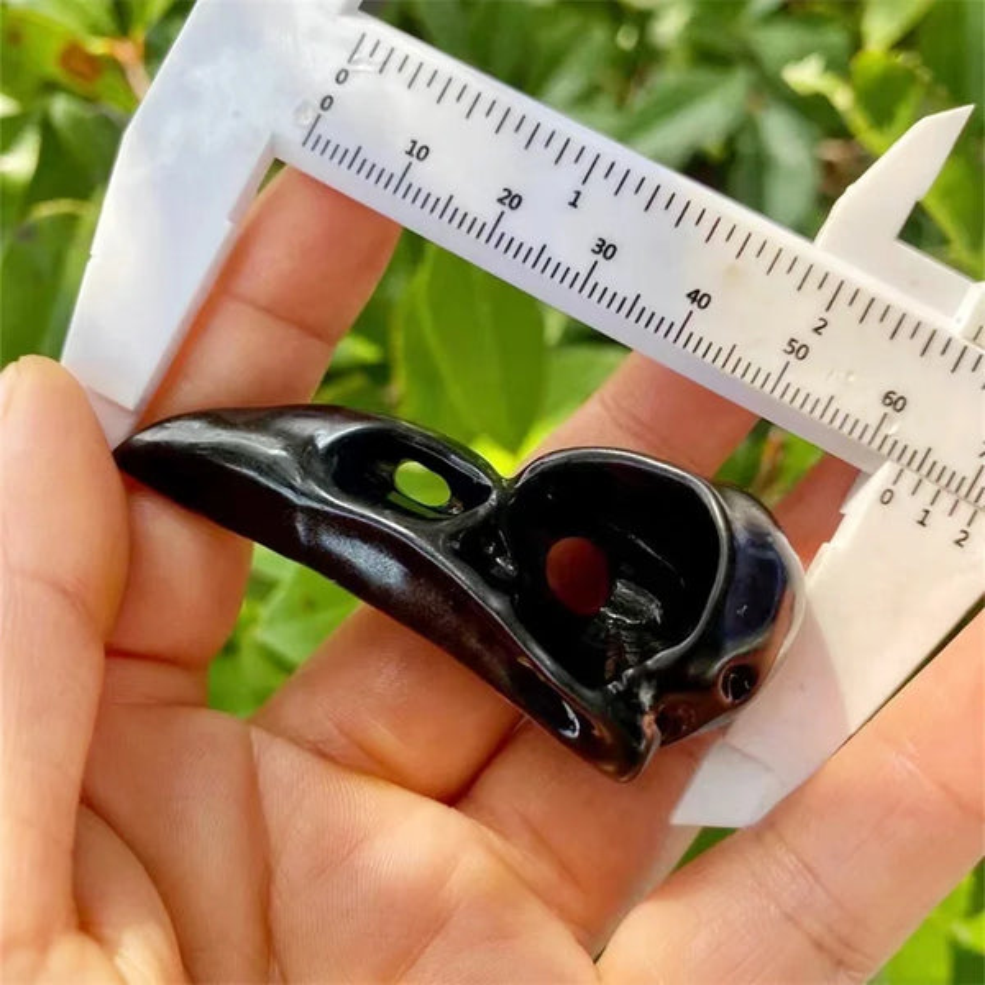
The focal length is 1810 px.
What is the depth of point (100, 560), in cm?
15.6
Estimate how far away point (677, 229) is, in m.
0.166
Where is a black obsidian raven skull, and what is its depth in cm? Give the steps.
Location: (511, 563)
Edge pixels: (137, 435), (777, 652)
Size in pixels = √((777 − 137)² + (652 − 435)²) = 676 px
True size ≈ 6.1 cm
Depth = focal length × true size ÷ size in pixels = 1810 × 6.1 ÷ 676 = 16.3 cm
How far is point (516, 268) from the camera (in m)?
0.169
